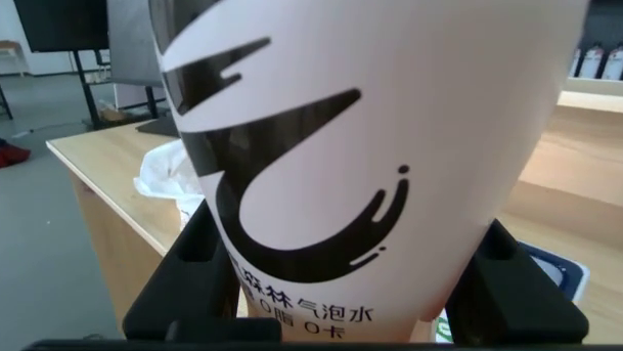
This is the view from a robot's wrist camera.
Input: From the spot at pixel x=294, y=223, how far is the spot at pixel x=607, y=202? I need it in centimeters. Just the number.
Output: 60
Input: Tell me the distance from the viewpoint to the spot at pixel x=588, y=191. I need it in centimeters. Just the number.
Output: 49
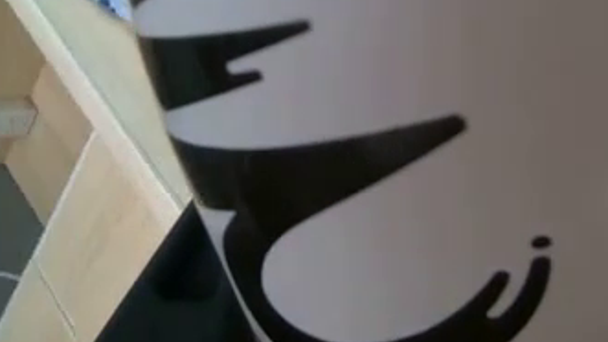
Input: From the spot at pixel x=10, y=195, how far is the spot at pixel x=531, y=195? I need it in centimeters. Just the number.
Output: 157
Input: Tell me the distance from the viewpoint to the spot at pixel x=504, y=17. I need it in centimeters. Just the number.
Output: 4
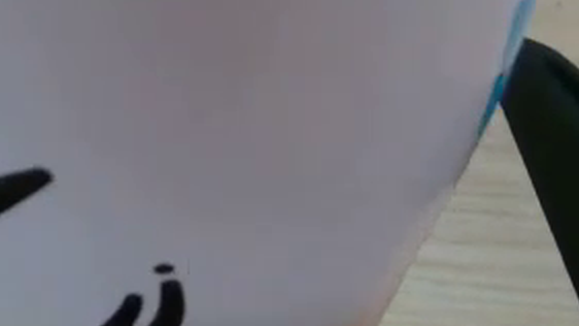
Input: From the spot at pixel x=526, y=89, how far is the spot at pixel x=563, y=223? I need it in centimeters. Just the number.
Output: 2
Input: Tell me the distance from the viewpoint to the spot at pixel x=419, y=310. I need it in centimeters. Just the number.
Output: 18
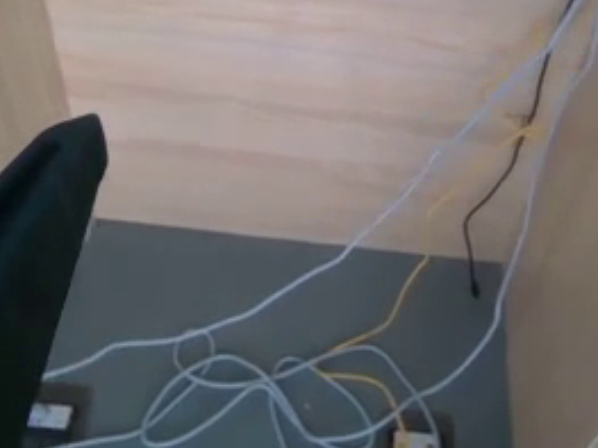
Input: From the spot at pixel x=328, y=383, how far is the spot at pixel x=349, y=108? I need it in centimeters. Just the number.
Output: 44
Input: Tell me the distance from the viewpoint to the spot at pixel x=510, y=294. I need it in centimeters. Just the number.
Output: 124
